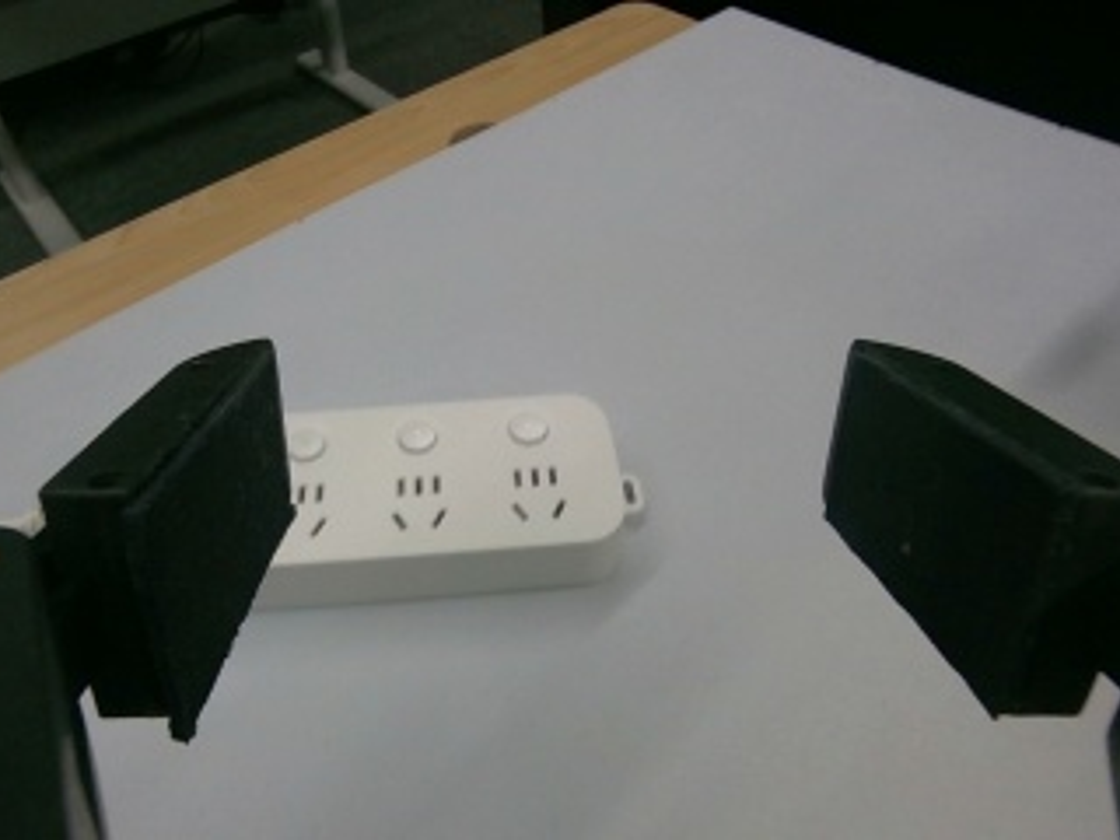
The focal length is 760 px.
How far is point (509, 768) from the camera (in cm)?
24.5
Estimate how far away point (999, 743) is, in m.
0.245
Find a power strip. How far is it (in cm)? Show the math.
Location: (453, 495)
Endpoints: (440, 405), (454, 594)
Apparent span = sqrt((454 - 440)**2 + (594 - 405)**2) = 190 px
Real span ~ 7.2 cm
Depth = focal length * real span / apparent span = 760 * 7.2 / 190 = 28.8 cm
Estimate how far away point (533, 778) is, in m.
0.242
